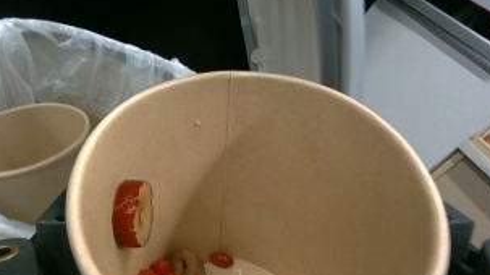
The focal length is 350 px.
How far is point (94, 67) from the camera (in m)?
0.28
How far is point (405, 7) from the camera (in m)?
1.38
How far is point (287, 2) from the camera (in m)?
0.22
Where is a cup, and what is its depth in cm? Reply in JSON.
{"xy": [293, 186], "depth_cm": 12.0}
